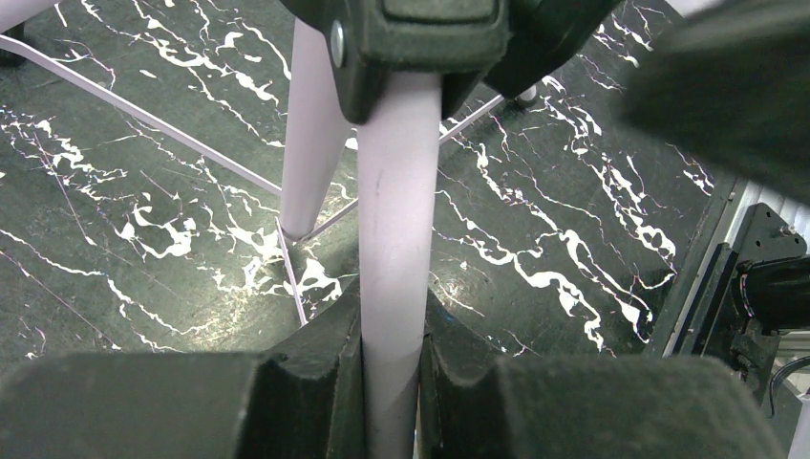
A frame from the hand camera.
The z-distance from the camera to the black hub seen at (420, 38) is 4.5 cm.
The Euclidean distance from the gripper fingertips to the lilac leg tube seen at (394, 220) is 8.5 cm.
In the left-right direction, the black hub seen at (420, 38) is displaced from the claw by 0.5 cm right.
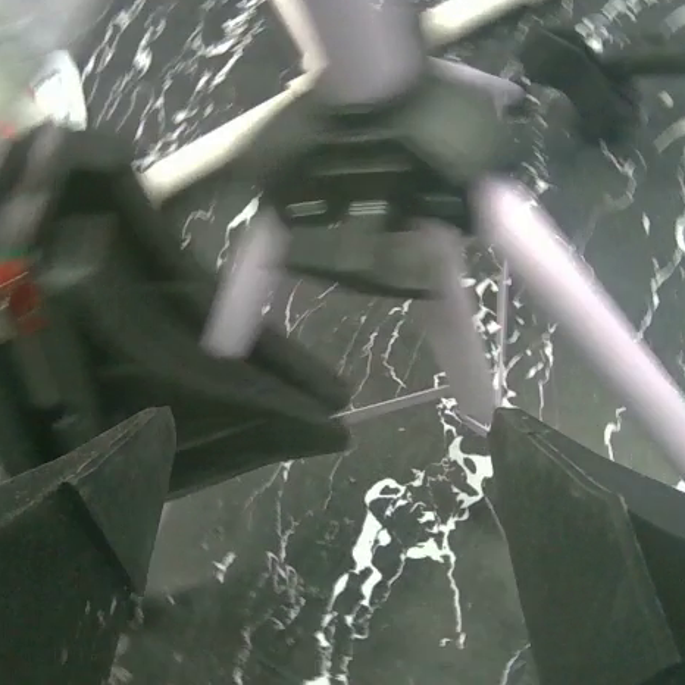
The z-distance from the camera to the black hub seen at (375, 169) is 13.0 cm.
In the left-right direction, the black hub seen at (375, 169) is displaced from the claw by 1.6 cm right.
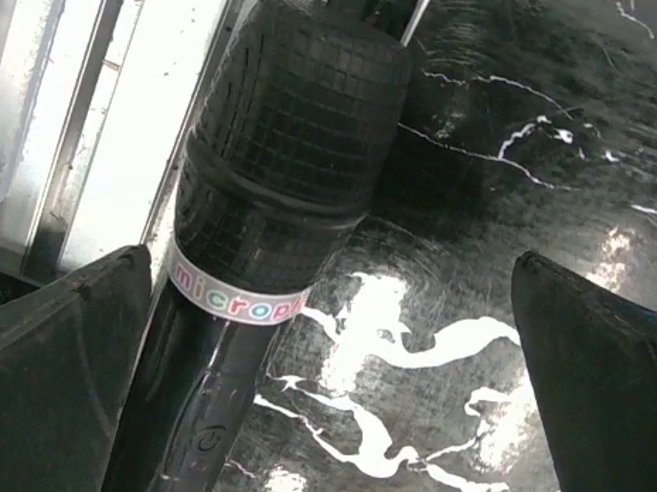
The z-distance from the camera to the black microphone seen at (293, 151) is 12.7 cm.
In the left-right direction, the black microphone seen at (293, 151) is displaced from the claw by 0.7 cm left.
